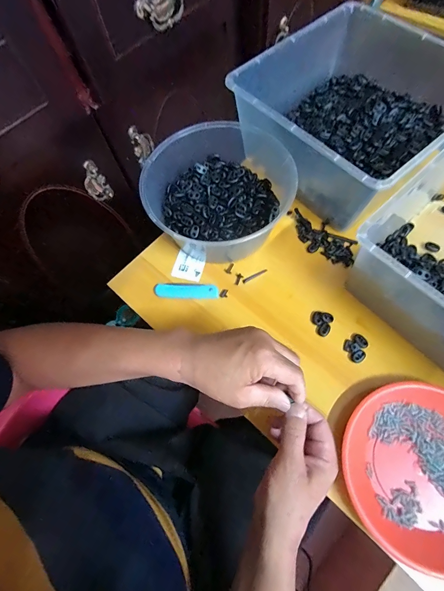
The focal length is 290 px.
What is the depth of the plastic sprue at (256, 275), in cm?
47.2
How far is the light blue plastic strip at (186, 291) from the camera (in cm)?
46.6
